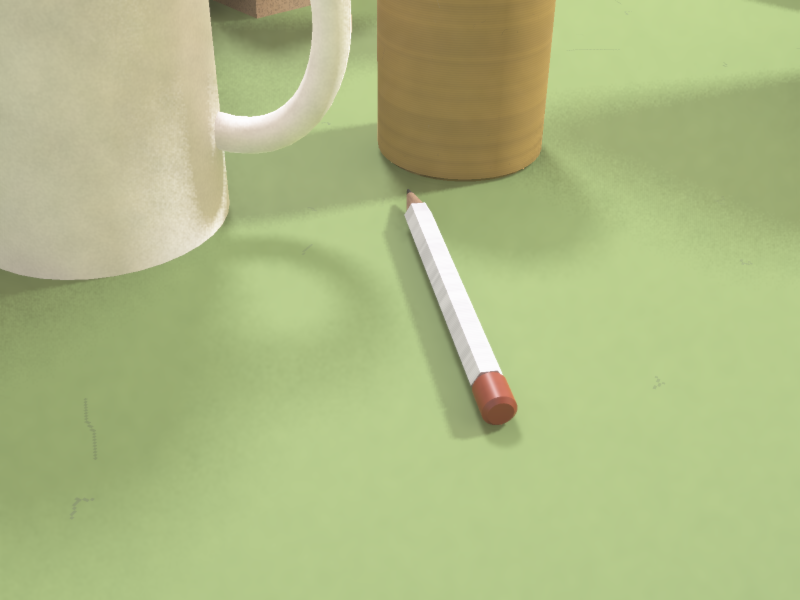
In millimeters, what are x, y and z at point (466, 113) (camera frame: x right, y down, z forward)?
(19, -54, 279)

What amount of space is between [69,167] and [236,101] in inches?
4.88

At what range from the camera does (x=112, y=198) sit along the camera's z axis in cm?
23.7

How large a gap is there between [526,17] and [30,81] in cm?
13.3

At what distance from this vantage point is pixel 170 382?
0.696 feet

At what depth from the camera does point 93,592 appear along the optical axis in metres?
0.165

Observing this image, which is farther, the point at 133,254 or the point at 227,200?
the point at 227,200

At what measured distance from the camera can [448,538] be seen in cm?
17.5

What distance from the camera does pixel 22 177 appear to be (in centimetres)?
23.0

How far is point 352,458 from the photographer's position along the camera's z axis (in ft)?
0.632

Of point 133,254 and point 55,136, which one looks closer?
point 55,136

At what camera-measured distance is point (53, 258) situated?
0.243 metres

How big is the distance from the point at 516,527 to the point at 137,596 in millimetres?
68

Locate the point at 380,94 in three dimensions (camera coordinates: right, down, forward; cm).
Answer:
(-0.6, -6.4, 29.7)

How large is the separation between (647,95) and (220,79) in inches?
6.27

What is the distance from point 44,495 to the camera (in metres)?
0.184

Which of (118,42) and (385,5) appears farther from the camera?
(385,5)

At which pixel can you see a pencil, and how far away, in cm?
(460,317), 22.1 cm
